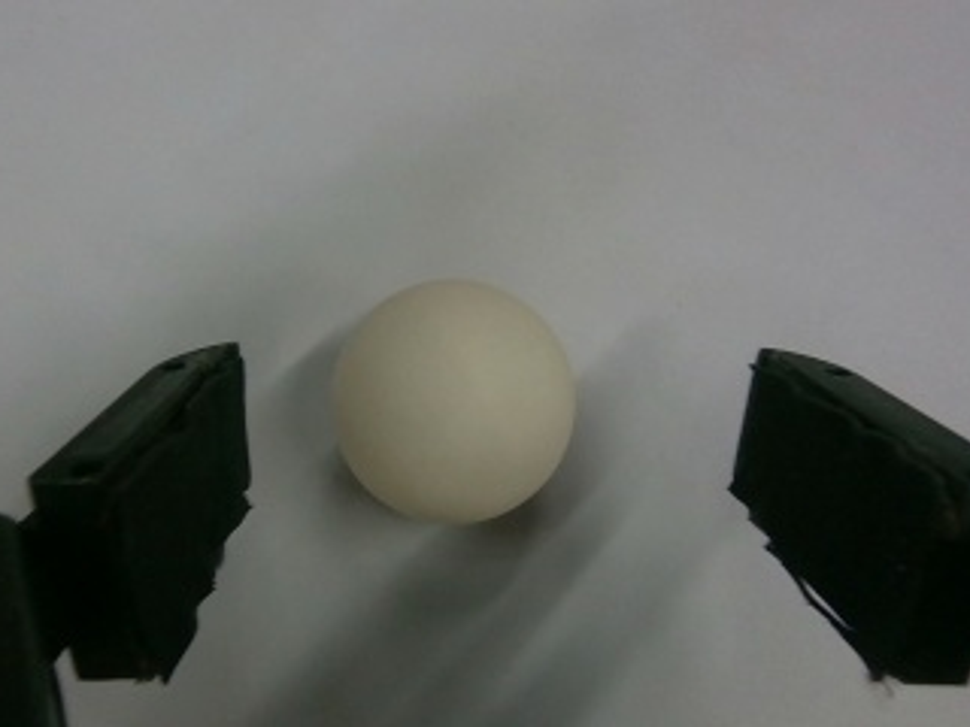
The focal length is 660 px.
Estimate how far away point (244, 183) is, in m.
0.15
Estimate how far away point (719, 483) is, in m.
0.13
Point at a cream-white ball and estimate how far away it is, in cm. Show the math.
Location: (453, 404)
Edges: (454, 280), (454, 522)
Apparent size = 522 - 280 = 242 px
Real size: about 3.8 cm
Depth = focal length * real size / apparent size = 660 * 3.8 / 242 = 10.4 cm
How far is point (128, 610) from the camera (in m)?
0.07
